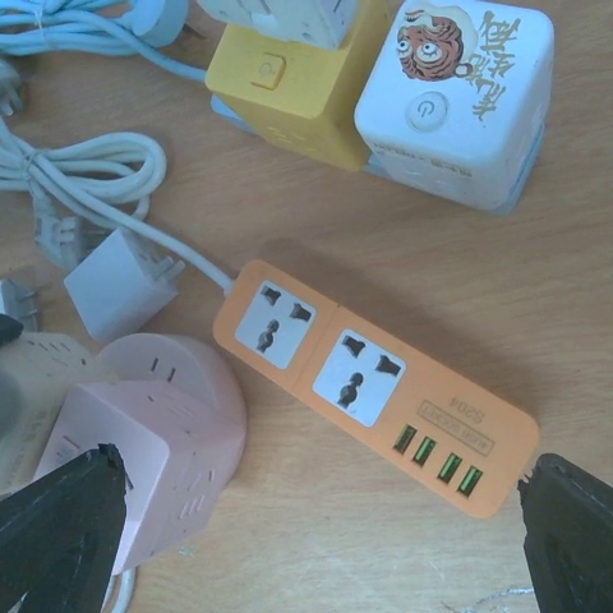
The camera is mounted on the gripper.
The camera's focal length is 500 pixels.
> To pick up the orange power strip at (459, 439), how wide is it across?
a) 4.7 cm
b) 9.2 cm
a)
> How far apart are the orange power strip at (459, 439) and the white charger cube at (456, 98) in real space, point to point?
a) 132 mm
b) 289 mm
a)
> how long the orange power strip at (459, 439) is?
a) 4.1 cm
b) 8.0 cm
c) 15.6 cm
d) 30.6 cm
c)
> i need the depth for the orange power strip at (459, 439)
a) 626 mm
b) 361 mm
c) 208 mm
c)
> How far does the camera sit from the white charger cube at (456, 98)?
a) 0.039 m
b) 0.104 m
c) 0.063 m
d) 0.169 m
d)
